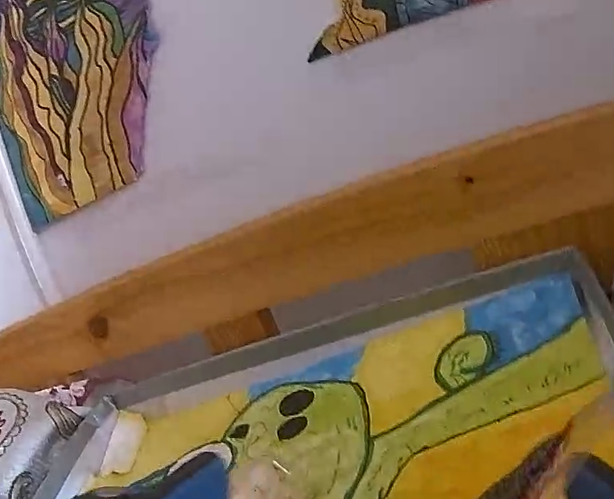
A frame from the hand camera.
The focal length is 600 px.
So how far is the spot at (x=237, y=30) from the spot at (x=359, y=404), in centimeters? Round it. 28
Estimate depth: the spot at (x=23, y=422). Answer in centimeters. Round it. 39
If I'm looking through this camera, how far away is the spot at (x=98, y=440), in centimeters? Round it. 41
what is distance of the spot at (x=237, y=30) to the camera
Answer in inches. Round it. 17
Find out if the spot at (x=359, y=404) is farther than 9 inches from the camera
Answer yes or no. yes
